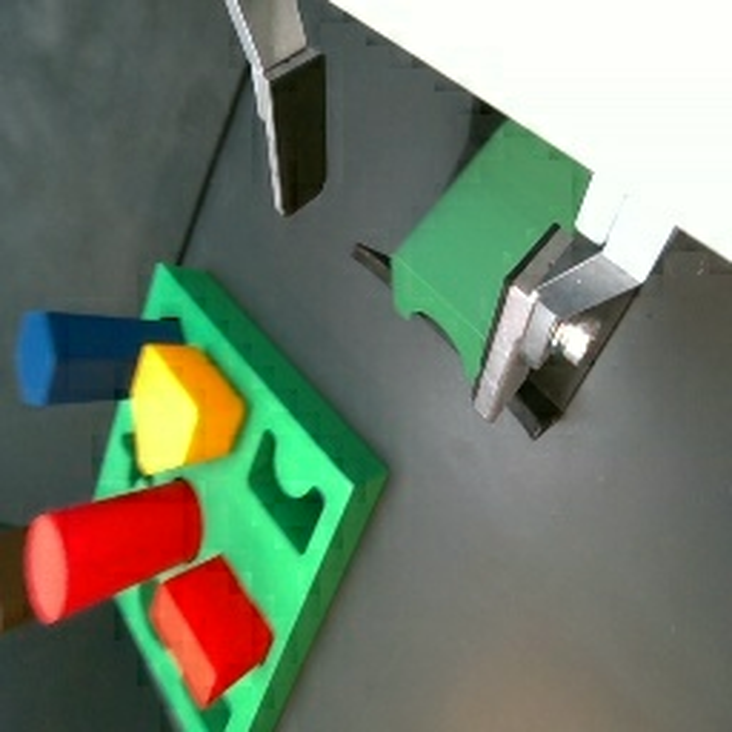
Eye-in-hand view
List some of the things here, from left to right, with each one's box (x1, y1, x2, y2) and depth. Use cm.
red cylinder block: [26, 480, 203, 623], 27.1 cm
green shape sorting board: [97, 266, 386, 732], 32.8 cm
yellow block: [132, 346, 246, 475], 28.4 cm
red cylinder block: [149, 558, 272, 706], 29.5 cm
green shape sorting board: [392, 120, 589, 380], 20.5 cm

